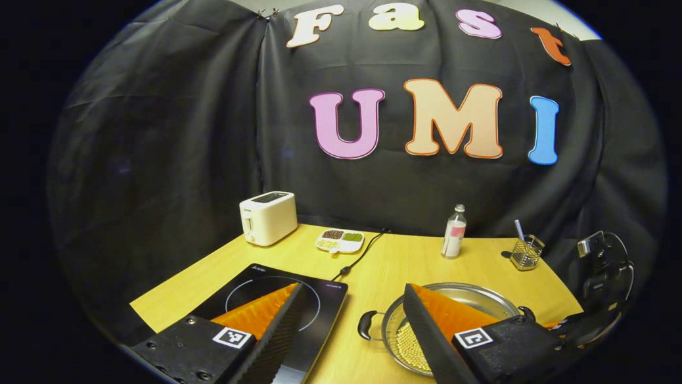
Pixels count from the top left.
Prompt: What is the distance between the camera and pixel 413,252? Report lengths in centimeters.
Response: about 61.0 cm

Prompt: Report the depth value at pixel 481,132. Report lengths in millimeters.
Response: about 553 mm

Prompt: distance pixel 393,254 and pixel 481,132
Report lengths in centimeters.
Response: about 53.6 cm

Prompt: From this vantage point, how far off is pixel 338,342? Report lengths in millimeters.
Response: about 291 mm

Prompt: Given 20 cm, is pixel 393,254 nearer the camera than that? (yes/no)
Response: no

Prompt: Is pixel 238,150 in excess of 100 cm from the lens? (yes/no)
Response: no

